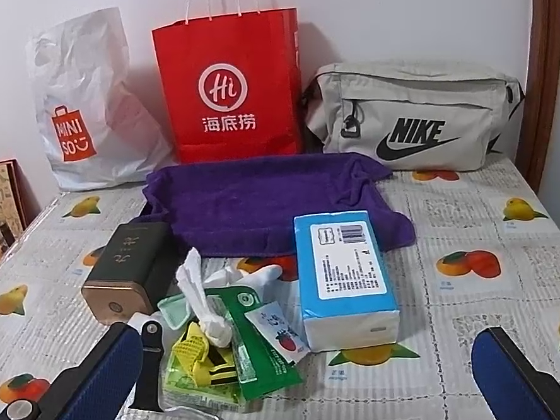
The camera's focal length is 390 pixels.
What would you say the width of the blue tissue pack seen at x=347, y=292 is?
1. 86 mm
2. 143 mm
1. 86 mm
What's the range from the camera to the red paper bag seen at x=227, y=70?
1. 204 mm
2. 1011 mm
3. 593 mm
4. 348 mm
3. 593 mm
